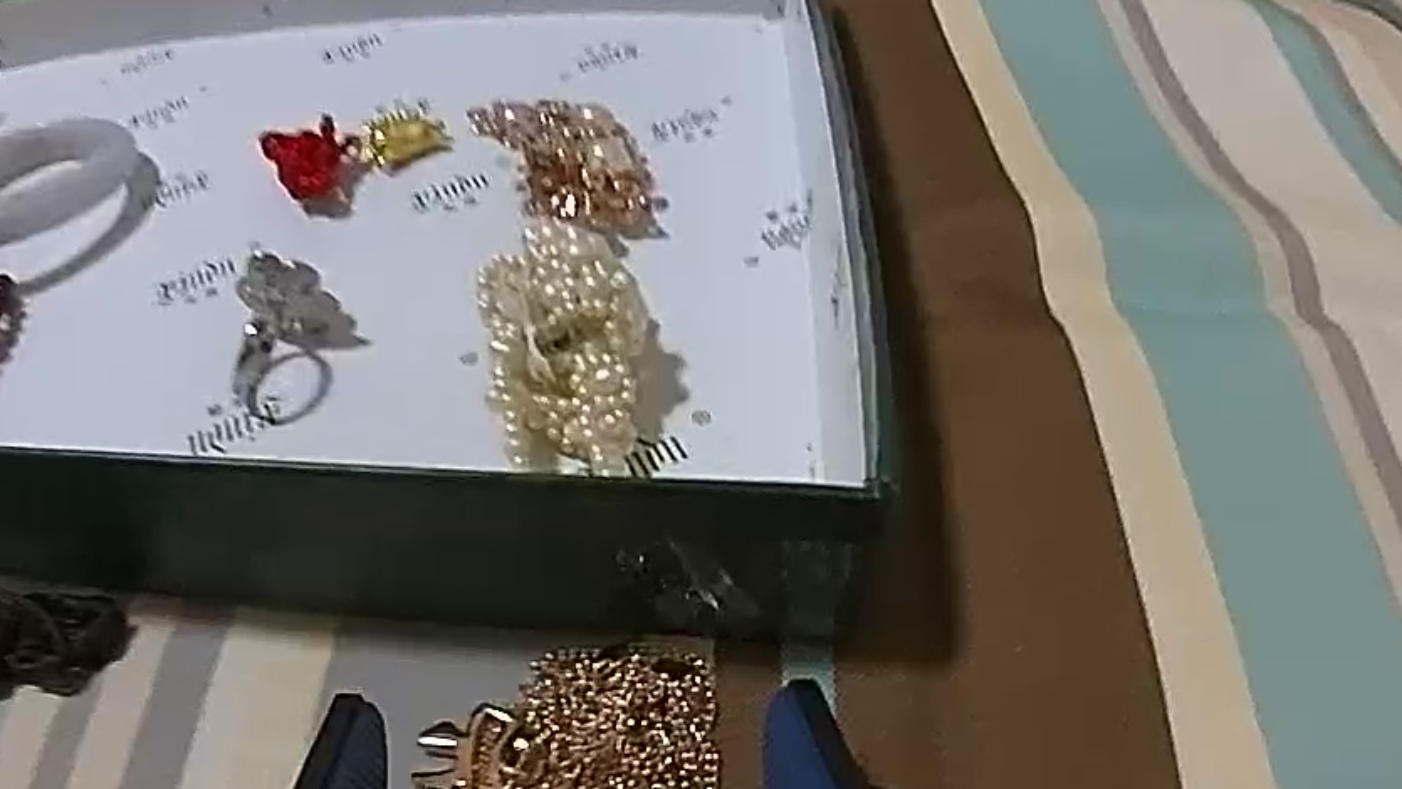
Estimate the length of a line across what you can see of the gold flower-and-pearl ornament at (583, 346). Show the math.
True size: about 2.6 cm
Opposite edges: (487, 340), (646, 351)
Size in the image = sqrt((646 - 487)^2 + (351 - 340)^2) = 159 px
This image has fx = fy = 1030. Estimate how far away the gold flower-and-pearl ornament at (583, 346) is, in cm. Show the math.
Depth = focal length * true size / size in the image = 1030 * 2.6 / 159 = 16.8 cm
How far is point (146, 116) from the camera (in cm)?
26.9
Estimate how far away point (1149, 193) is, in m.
0.211
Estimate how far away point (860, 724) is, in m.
0.136
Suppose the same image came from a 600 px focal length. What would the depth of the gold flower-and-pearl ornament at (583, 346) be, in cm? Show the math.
Depth = focal length * true size / size in the image = 600 * 2.6 / 159 = 9.8 cm
